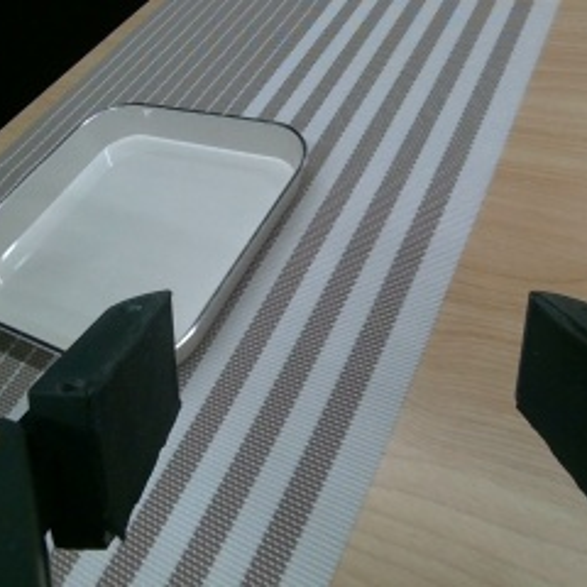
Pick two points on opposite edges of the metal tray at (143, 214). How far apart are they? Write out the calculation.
Physical span ~ 14.7 cm
Opposite edges: (45, 344), (196, 112)
Span in the image = sqrt((196 - 45)**2 + (344 - 112)**2) = 277 px
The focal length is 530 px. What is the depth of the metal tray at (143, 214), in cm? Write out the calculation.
Depth = focal length * physical span / span in the image = 530 * 14.7 / 277 = 28.1 cm
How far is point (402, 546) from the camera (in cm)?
16.2
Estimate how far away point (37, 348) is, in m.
0.24
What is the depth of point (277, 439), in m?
0.19
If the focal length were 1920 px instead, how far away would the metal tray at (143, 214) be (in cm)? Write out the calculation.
Depth = focal length * physical span / span in the image = 1920 * 14.7 / 277 = 101.9 cm
